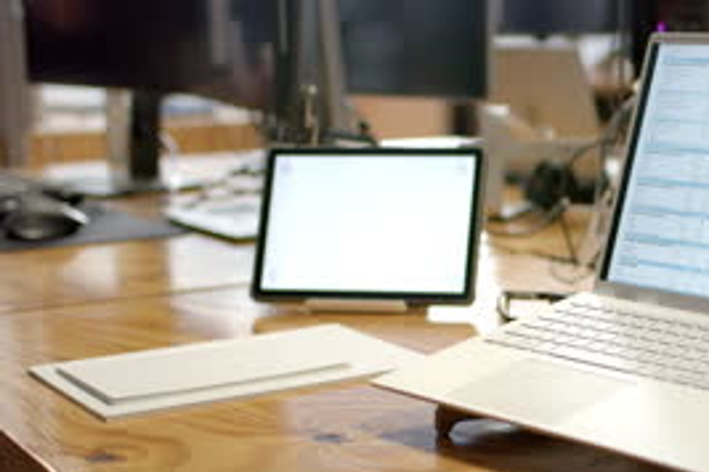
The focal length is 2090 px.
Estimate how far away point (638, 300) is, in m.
1.632
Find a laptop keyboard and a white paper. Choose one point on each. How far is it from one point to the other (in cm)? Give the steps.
Laptop keyboard: at (694, 354), depth ≈ 151.0 cm
White paper: at (221, 369), depth ≈ 164.5 cm
Offset in the image plane ≈ 36.7 cm
Depth offset = 164.5 - 151.0 = 13.5 cm
Straight-line distance = √(offset in the image plane² + depth offset²) = √(36.7² + 13.5²) = 39.1 cm
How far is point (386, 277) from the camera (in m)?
1.874
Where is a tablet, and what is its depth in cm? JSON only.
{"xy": [370, 224], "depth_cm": 189.8}
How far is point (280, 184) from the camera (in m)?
1.918
